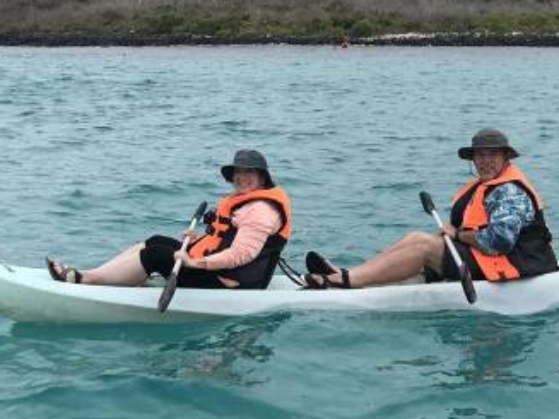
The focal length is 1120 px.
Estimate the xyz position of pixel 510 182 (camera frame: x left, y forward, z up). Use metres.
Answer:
(-1.71, 8.28, 0.20)

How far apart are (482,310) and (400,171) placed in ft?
26.0

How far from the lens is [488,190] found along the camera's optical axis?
833 cm

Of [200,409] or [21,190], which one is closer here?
[200,409]

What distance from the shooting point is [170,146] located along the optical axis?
756 inches

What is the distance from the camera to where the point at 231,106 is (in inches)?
987

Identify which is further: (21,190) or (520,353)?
(21,190)

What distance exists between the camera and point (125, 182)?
15.4m

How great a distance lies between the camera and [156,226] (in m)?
12.4

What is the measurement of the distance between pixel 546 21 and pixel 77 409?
39.6m

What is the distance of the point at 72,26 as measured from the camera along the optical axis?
49.2 metres

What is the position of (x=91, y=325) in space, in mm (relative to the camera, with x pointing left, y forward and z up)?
(1383, 8257, -855)

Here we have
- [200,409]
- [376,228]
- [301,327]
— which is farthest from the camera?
[376,228]

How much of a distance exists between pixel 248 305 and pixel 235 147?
11.1m

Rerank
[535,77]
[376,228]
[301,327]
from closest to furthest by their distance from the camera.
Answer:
[301,327] → [376,228] → [535,77]

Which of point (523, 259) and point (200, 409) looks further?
point (523, 259)

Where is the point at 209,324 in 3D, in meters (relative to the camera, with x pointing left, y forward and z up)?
(0.51, 8.23, -0.84)

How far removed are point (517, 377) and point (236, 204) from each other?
234 centimetres

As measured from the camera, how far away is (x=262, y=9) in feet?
165

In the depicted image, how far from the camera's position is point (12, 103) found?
25586 mm

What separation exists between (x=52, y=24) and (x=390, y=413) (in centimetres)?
4543

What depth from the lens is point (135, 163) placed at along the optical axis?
17203 mm

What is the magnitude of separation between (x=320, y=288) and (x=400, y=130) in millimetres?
12602
